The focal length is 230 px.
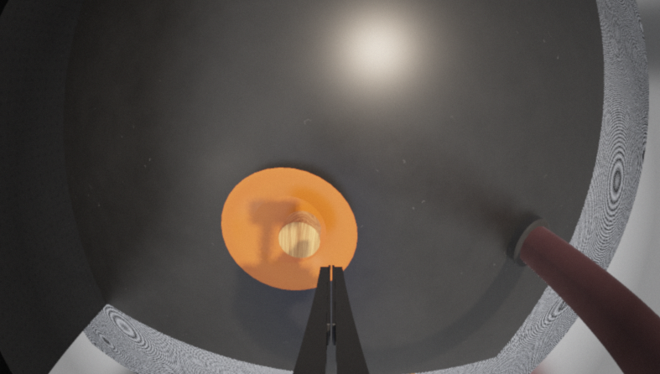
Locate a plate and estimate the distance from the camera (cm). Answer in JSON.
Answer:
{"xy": [266, 216], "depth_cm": 27.2}

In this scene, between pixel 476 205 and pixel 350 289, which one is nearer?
pixel 476 205

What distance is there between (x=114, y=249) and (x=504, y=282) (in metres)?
0.73

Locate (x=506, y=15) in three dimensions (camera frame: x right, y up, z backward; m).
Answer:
(0.239, 0.235, -0.192)

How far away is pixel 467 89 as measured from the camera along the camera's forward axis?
0.23 meters

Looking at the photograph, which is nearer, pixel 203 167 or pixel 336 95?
pixel 336 95

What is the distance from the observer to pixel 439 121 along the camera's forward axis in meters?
0.24

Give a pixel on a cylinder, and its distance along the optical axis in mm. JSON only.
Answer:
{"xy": [300, 234], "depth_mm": 245}

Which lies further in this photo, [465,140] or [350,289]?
[350,289]

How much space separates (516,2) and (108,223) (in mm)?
761

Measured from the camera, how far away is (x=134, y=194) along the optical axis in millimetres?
272

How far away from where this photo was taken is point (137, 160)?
25.7 cm

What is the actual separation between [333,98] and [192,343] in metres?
0.55

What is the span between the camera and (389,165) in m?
0.26

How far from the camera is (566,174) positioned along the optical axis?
255mm

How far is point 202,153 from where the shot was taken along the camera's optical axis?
0.25 m

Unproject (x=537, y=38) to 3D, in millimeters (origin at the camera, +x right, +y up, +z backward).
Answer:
(305, 220, -196)

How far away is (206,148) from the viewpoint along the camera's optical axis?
25.3cm

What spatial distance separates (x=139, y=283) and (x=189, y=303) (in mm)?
126
